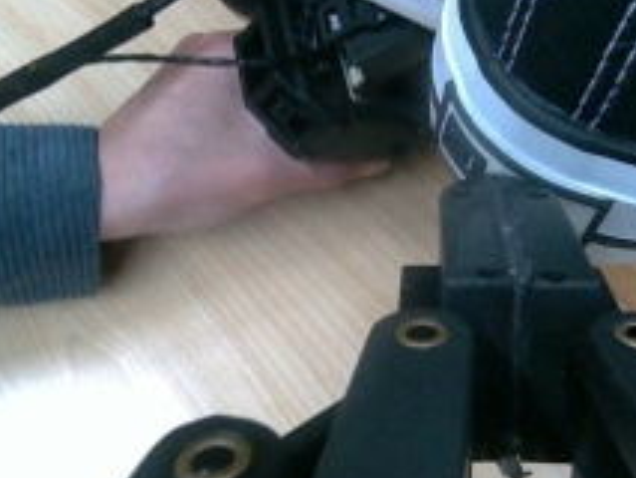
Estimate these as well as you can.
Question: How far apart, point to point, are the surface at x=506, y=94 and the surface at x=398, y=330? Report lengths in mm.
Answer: 76

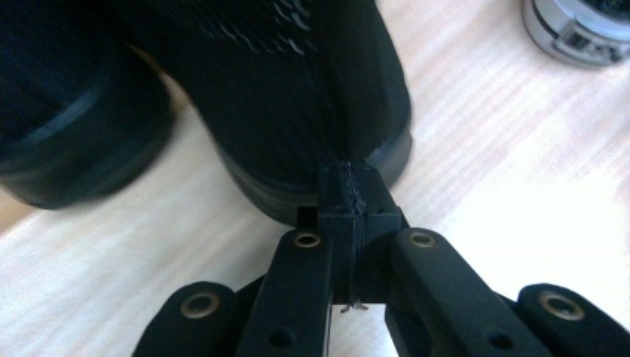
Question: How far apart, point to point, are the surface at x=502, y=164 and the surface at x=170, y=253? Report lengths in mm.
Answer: 168

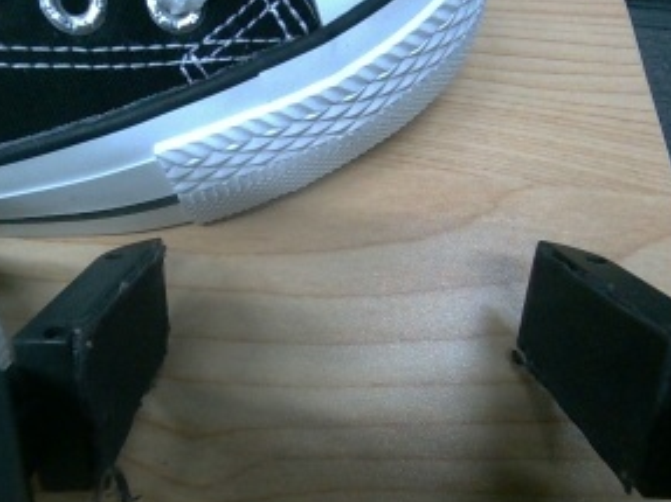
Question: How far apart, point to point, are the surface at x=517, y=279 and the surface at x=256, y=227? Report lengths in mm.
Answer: 60

